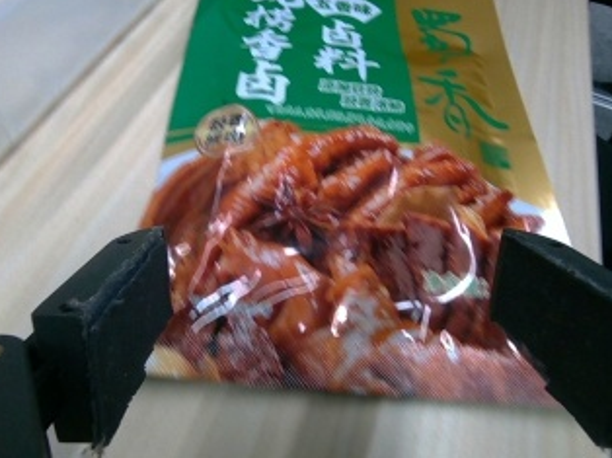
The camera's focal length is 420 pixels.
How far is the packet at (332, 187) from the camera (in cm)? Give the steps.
True size ≈ 16.0 cm
Edge pixels: (161, 177), (554, 200)
Size in pixels = √((554 − 161)² + (200 − 177)²) = 394 px
Depth = focal length × true size ÷ size in pixels = 420 × 16.0 ÷ 394 = 17.1 cm
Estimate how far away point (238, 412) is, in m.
0.13
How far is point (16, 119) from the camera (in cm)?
15.4
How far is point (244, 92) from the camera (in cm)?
17.8
